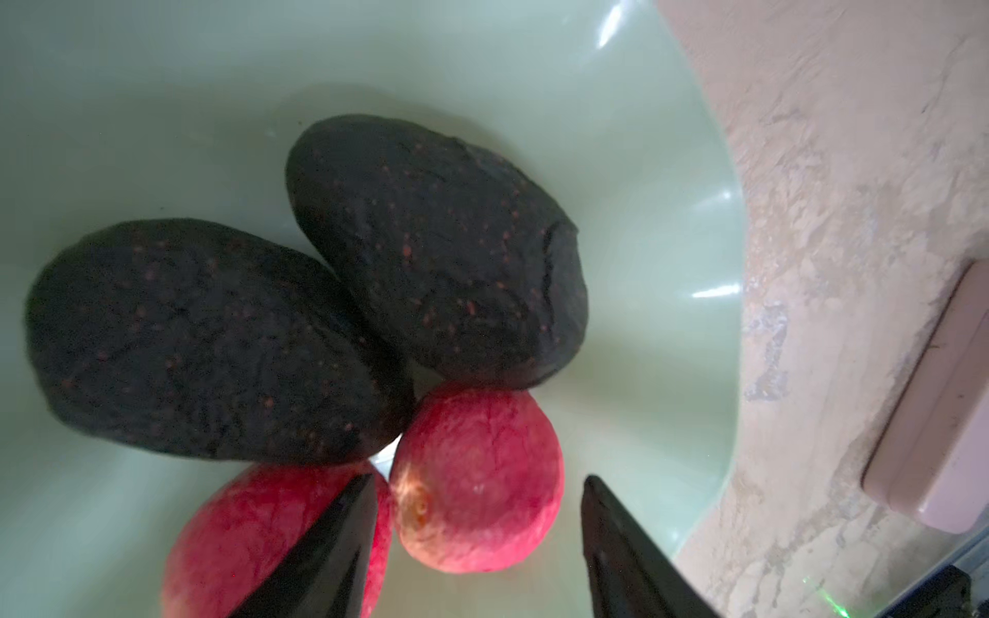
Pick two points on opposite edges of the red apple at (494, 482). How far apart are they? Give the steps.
Real size ~ 5.1 cm
Opposite edges: (391, 473), (563, 489)
Size in the image = sqrt((563 - 391)**2 + (489 - 473)**2) = 173 px
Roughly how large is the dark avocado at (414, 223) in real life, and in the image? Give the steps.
Real size ~ 8.9 cm
Opposite edges: (306, 131), (572, 356)
Size in the image = sqrt((572 - 306)**2 + (356 - 131)**2) = 348 px
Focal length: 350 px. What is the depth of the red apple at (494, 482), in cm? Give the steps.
Distance from the camera = focal length * real size / size in the image = 350 * 5.1 / 173 = 10.3 cm
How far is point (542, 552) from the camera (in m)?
0.13
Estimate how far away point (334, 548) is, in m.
0.07
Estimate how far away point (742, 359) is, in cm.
18.9
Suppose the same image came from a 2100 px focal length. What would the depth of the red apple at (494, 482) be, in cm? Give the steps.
Distance from the camera = focal length * real size / size in the image = 2100 * 5.1 / 173 = 61.9 cm
